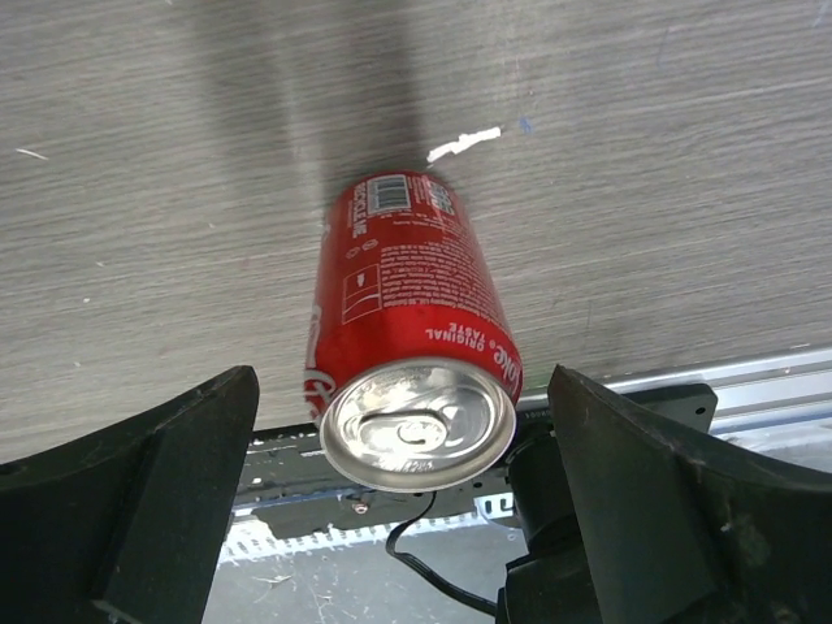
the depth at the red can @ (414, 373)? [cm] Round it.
13 centimetres
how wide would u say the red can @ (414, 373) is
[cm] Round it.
6 centimetres
